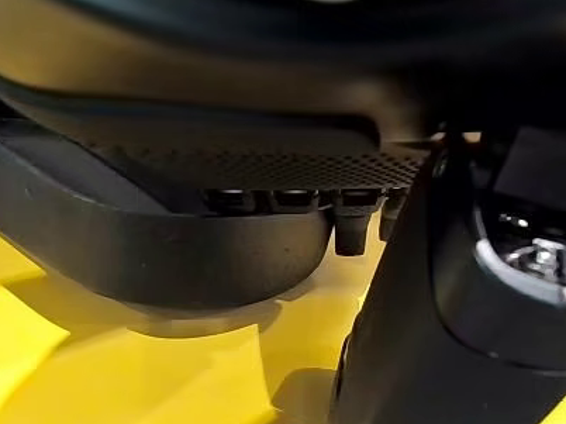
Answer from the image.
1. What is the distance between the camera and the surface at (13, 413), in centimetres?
10.5 cm
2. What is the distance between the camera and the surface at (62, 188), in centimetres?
14.2 cm
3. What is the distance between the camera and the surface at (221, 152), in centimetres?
7.1 cm
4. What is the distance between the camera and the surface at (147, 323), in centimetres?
13.3 cm
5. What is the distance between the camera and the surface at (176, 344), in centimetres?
12.5 cm
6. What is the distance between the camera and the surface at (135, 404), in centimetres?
10.6 cm
